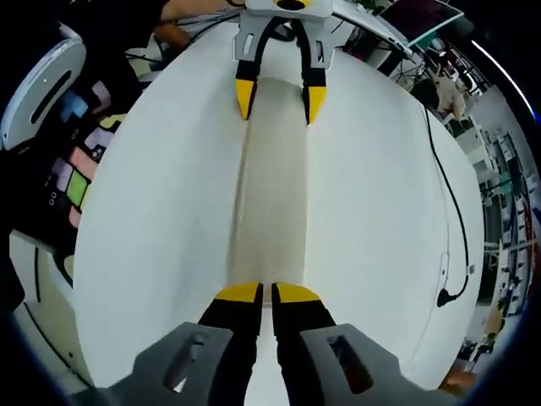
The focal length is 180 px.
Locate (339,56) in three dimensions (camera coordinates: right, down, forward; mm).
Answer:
(169, -344, 290)

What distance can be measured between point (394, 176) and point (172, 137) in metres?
0.30

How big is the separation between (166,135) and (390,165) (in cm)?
30.5

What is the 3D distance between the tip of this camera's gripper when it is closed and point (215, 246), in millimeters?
65

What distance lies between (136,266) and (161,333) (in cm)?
7.4

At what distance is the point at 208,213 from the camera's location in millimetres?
159

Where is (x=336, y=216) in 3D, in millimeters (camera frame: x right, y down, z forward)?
(74, 16, 181)

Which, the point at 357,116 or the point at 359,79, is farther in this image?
the point at 359,79

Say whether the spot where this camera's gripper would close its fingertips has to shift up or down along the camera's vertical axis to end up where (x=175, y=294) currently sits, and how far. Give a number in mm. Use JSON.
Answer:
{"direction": "down", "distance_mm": 31}

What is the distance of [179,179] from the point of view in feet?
0.53

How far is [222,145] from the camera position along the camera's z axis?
17.8cm

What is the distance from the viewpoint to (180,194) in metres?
0.16

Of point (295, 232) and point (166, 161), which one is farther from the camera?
point (166, 161)

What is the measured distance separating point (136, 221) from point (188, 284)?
8.2 cm

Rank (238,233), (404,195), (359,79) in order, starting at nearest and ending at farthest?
(238,233), (404,195), (359,79)

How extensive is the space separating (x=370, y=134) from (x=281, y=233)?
0.21m

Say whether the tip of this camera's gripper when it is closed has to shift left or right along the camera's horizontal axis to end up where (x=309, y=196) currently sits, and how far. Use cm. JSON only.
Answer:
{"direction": "right", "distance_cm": 3.2}

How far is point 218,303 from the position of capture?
0.254 ft

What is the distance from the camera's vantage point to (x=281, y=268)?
12.8 cm

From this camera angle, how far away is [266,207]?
0.14 meters

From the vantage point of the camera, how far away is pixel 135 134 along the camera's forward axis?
6.43 inches

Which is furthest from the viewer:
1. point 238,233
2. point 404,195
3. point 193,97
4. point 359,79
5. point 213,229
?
point 359,79

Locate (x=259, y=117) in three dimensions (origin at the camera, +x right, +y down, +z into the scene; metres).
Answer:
(-0.009, -0.087, 0.168)

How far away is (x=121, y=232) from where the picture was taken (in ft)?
0.45

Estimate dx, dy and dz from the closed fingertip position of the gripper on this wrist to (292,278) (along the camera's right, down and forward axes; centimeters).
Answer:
(0.8, 0.4, 0.0)

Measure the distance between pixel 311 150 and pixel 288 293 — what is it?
0.16m
